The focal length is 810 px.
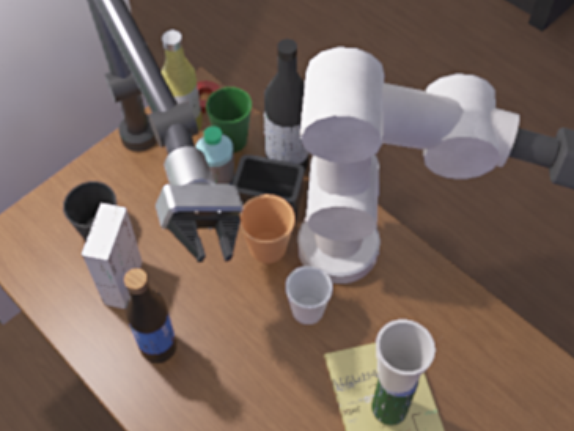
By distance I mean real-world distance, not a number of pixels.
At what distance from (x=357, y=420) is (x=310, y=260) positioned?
0.259m

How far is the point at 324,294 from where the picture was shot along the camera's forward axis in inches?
50.20

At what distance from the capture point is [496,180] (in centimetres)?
231.5

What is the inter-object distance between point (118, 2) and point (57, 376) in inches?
44.70

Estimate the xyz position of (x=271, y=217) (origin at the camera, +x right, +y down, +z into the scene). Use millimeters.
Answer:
(-27, 3, 1348)

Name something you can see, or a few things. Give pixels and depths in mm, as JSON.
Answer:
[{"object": "bottle", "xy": [217, 156], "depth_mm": 1344}, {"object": "cup", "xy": [87, 205], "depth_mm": 1364}, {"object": "bin", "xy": [269, 180], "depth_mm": 1427}]

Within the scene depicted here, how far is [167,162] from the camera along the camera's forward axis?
1.135 metres

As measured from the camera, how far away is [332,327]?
1292 mm

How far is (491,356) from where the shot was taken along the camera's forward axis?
1.270 meters

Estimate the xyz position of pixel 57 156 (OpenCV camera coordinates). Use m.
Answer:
(-0.524, -0.134, 1.810)

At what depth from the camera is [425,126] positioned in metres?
1.080

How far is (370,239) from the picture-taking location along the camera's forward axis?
4.378 ft

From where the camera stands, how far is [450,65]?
99.91 inches

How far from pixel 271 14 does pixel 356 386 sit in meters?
1.703

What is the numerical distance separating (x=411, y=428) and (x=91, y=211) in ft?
2.060
